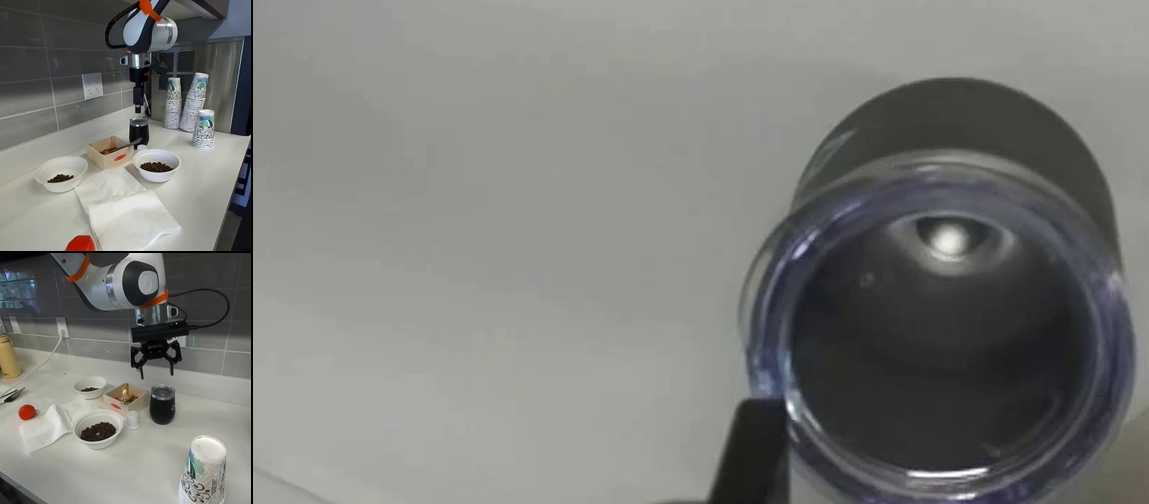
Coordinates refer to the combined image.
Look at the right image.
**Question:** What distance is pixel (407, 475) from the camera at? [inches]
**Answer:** 15.7 inches, roughly.

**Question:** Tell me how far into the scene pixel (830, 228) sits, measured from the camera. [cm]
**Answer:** 21.5 centimeters from the camera.

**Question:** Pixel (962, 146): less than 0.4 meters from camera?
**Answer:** yes

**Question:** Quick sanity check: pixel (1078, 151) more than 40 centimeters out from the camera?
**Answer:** no

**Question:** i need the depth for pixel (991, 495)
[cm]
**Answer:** It's 22.0 centimeters away.

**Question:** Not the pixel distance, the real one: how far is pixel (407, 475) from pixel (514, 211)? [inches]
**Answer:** That's roughly 4.5 inches.

